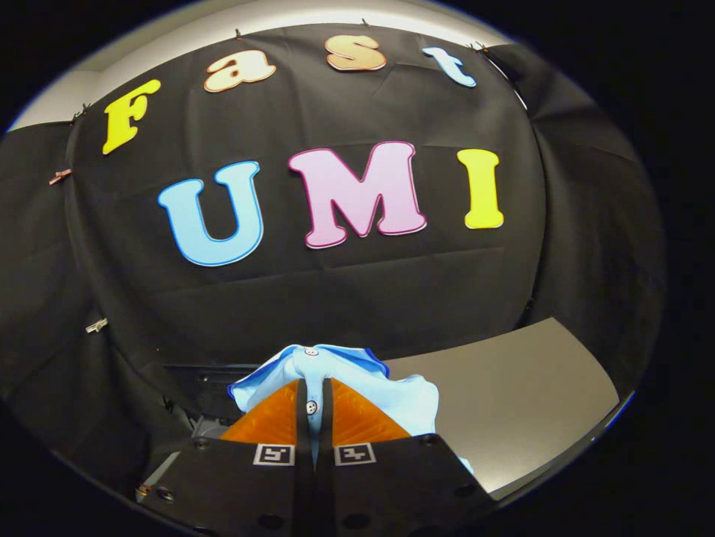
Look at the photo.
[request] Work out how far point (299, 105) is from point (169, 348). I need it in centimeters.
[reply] 108.9 centimeters
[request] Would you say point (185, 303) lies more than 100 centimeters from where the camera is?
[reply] no
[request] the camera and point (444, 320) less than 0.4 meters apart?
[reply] no
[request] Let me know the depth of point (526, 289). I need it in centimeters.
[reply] 84.0 centimeters
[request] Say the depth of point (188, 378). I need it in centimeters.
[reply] 37.0 centimeters
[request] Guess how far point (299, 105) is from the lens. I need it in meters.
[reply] 0.528 meters
